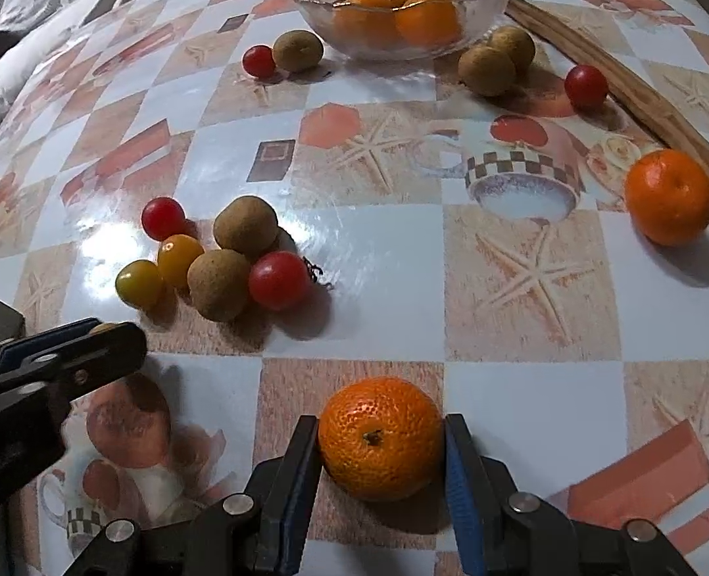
- Which is further into the scene, the surface at (429, 160) or the surface at (428, 416)?
- The surface at (429, 160)
- Tell me the distance between the surface at (92, 302) and the surface at (521, 498).
- Approximately 20.5cm
- So how far away from us is the surface at (521, 498) in this picture?
- Approximately 7.2cm
- Camera distance of the surface at (92, 302)?
- Approximately 17.7cm
